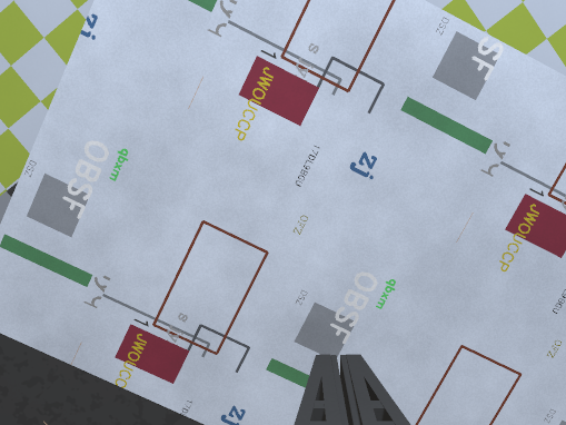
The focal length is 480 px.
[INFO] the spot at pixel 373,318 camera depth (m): 0.215
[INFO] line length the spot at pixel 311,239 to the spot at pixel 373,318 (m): 0.046
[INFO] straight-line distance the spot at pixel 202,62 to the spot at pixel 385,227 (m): 0.105
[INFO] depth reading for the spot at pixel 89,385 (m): 0.218
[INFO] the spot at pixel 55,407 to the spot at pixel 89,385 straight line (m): 0.020
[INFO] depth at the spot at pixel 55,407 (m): 0.220
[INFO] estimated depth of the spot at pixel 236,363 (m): 0.217
